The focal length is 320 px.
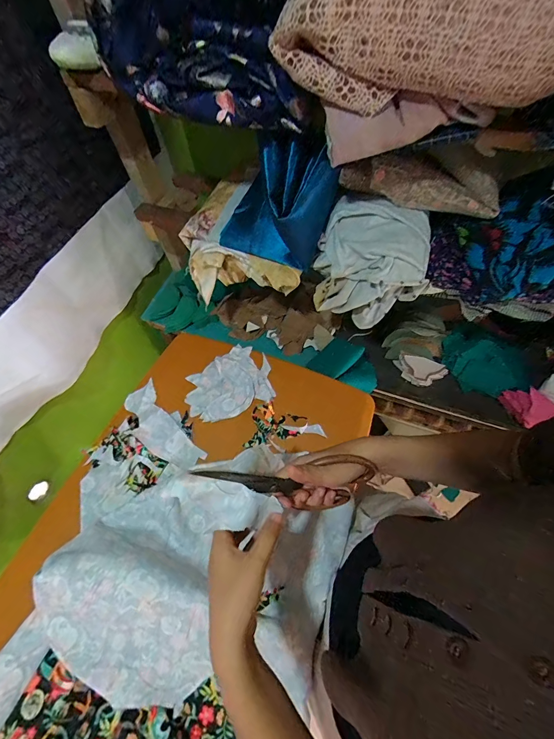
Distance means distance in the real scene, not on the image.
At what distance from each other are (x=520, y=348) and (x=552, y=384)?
124mm

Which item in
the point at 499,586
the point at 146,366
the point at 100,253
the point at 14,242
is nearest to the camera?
the point at 499,586

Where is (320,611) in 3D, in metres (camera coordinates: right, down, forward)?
(0.060, 0.336, 0.445)

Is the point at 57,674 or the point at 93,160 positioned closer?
the point at 57,674

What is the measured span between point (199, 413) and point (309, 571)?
334mm

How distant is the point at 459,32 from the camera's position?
0.966ft

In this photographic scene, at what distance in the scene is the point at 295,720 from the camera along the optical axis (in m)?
0.26

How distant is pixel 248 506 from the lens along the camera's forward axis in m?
0.34

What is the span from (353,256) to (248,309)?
35.8 centimetres

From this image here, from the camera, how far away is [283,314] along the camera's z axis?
85.2 cm

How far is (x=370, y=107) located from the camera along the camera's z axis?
37.4cm

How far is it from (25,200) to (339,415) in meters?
0.71

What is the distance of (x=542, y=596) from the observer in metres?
0.28

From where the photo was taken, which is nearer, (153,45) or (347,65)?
(347,65)

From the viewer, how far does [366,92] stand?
1.191ft

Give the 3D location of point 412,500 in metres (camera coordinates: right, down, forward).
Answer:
(0.214, 0.207, 0.507)

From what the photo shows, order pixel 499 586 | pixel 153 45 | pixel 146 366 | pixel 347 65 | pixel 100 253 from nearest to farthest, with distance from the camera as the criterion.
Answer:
pixel 499 586
pixel 347 65
pixel 153 45
pixel 100 253
pixel 146 366

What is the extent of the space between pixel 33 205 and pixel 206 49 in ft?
1.41

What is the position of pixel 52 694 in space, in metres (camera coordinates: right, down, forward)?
(-0.294, 0.424, 0.418)

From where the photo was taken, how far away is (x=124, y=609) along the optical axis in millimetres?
422

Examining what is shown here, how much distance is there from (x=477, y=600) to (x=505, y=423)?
493 mm

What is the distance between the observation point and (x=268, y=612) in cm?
43.4

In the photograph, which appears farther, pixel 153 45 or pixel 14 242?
pixel 14 242
